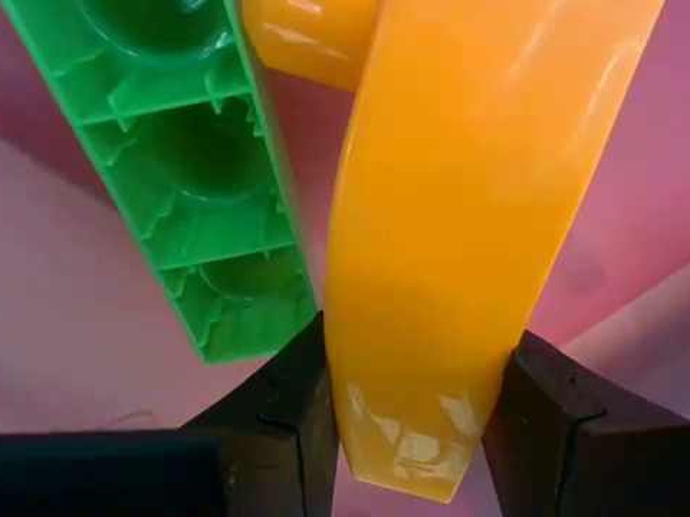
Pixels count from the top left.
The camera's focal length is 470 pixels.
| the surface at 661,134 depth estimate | 14.0 cm |
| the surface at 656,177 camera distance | 14.9 cm |
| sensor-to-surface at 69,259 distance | 14.3 cm |
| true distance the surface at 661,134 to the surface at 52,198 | 18.0 cm |
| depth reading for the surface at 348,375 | 8.7 cm |
